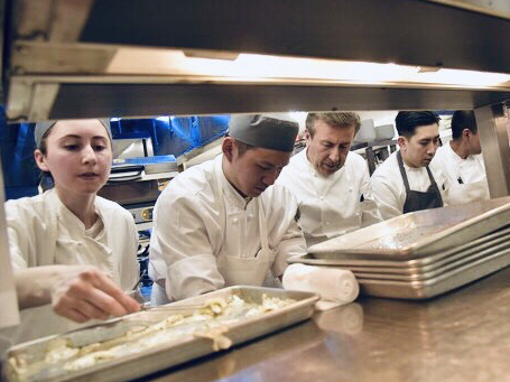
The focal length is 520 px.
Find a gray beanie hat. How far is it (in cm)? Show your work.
Position in the image: (48, 126)
Opposite edges: (35, 132), (109, 126)
Size in the image = √((109 - 35)² + (132 - 126)²) = 74 px
Real size ≈ 18.7 cm
Depth = focal length · real size / size in the image = 520 · 18.7 / 74 = 131.4 cm
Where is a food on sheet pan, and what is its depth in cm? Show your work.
Position in the image: (147, 335)
Opposite edges: (15, 371), (293, 299)
Size in the image = √((293 - 15)² + (371 - 299)²) = 287 px
Real size ≈ 37.6 cm
Depth = focal length · real size / size in the image = 520 · 37.6 / 287 = 68.1 cm
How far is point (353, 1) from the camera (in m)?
0.67
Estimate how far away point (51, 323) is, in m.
1.17
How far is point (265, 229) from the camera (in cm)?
143.5
